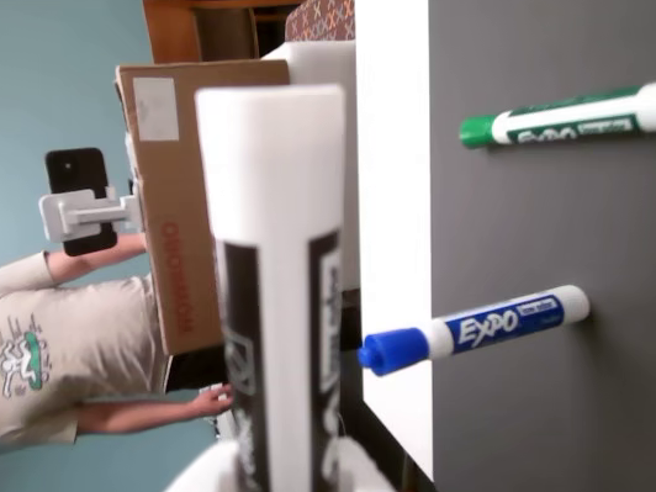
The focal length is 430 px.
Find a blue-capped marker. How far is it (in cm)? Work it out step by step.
Pixel: (476, 331)
Opposite edges: (469, 311), (478, 346)
Apparent span = √((478 − 469)² + (346 − 311)²) = 36 px
True span ≈ 1.5 cm
Depth = focal length × true span / apparent span = 430 × 1.5 / 36 = 17.9 cm
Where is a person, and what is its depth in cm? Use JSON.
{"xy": [38, 352], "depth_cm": 99.7}
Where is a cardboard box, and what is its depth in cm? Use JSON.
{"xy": [168, 196], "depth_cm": 58.7}
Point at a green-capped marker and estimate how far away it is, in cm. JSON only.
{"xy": [574, 118], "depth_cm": 18.5}
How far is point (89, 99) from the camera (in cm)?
249.7
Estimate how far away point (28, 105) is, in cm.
241.0
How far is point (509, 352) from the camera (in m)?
0.260
